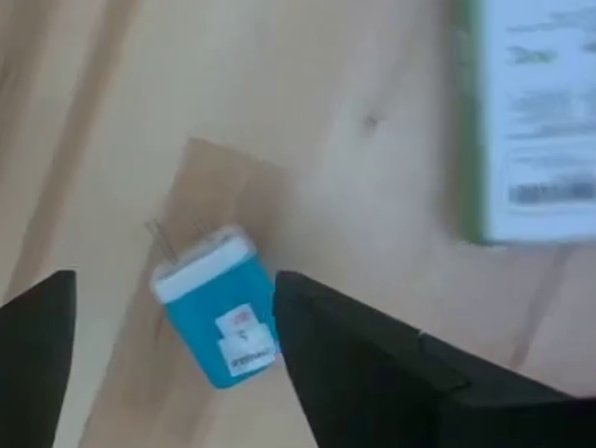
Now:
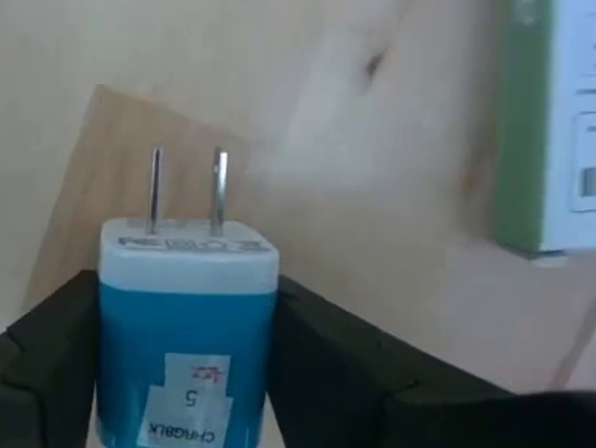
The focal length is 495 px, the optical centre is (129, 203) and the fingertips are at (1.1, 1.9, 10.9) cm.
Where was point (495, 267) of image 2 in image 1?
[467, 259]
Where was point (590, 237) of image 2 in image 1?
[524, 232]
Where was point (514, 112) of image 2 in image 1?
[468, 150]
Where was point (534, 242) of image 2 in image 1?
[480, 234]
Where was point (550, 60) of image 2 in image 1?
[485, 117]
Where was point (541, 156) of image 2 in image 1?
[485, 178]
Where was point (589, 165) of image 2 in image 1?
[518, 184]
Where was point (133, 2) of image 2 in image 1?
[215, 83]
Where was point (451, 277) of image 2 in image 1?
[434, 266]
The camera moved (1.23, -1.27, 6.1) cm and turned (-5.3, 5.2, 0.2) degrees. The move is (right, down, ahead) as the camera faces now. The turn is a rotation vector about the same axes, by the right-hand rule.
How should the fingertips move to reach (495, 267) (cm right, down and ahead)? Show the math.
Match in image 1: (467, 259)
Lens distortion: small
Without the rotation = (467, 259) rotated by (5.3, -5.2, -0.2) degrees = (403, 210)
Disparity in x = 403 - 495 = -92 px
Pixels from centre = 403 - 129 = 274 px
Depth = (focal length * move right - pixels from centre * move ahead) / disparity = (495 * 1.23 - 274 * 6.1) / (-92) = (608.85 - 1671.4) / (-92) = -1062.55 / (-92) = 11.5 cm
Right of the camera = (x - centre x) * depth / focal length = (495 - 129) * 11.5 / 495 = 8.5 cm
Down from the camera = (y - centre y) * depth / focal length = (267 - 203) * 11.5 / 495 = 1.5 cm
Offset = (right, down, depth) - fingertips = (8.5, 1.5, 11.5) - (1.1, 1.9, 10.9) = (7.4, -0.4, 0.6) cm
Between the fingers? no
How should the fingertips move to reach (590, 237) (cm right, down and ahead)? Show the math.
Match in image 1: (524, 232)
Lens distortion: small
Without the rotation = (524, 232) rotated by (5.3, -5.2, -0.2) degrees = (455, 185)
Disparity in x = 455 - 590 = -135 px
Pixels from centre = 455 - 129 = 326 px
Depth = (focal length * move right - pixels from centre * move ahead) / disparity = (495 * 1.23 - 326 * 6.1) / (-135) = (608.85 - 1988.6) / (-135) = -1379.75 / (-135) = 10.2 cm
Right of the camera = (x - centre x) * depth / focal length = (590 - 129) * 10.2 / 495 = 9.5 cm
Down from the camera = (y - centre y) * depth / focal length = (237 - 203) * 10.2 / 495 = 0.7 cm
Offset = (right, down, depth) - fingertips = (9.5, 0.7, 10.2) - (1.1, 1.9, 10.9) = (8.4, -1.2, -0.7) cm
Between the fingers? no
